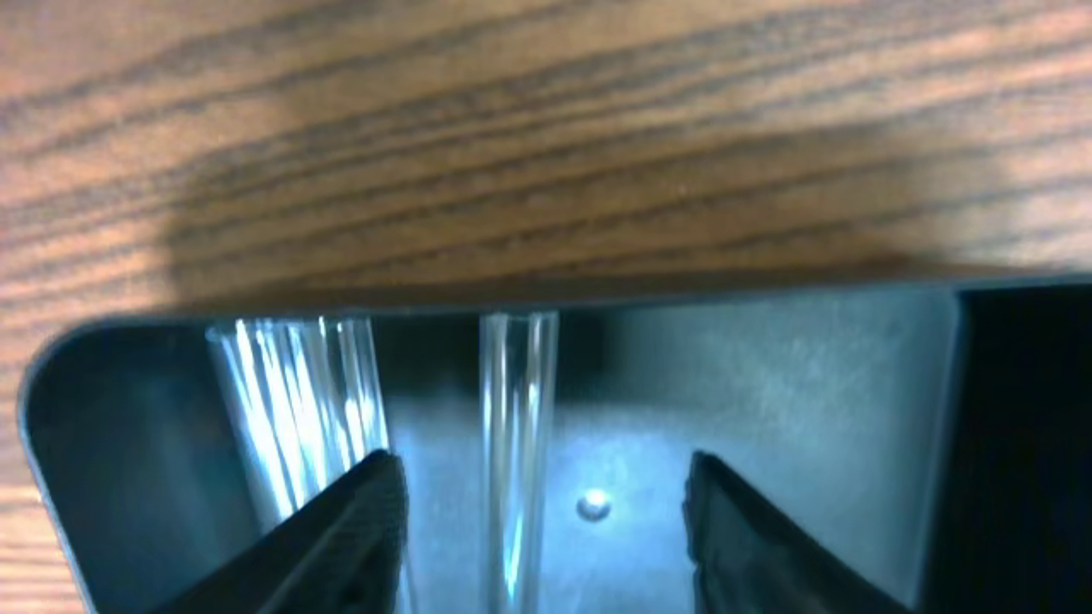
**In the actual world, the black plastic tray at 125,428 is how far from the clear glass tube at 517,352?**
79 mm.

